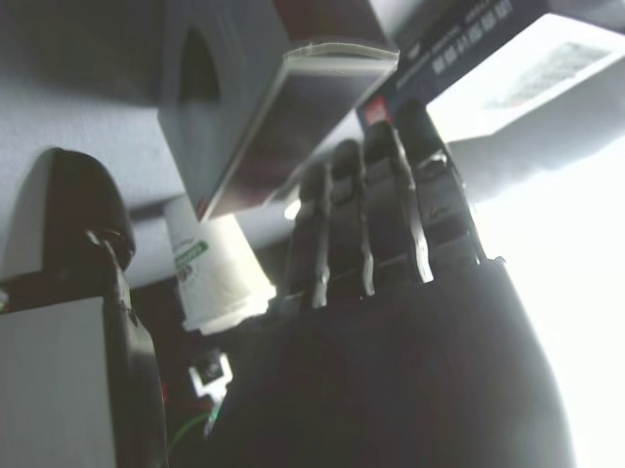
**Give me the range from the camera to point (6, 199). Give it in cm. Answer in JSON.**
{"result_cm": 21.9}

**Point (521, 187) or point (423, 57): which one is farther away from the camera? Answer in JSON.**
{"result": "point (521, 187)"}

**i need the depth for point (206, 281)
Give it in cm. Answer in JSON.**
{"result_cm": 28.4}

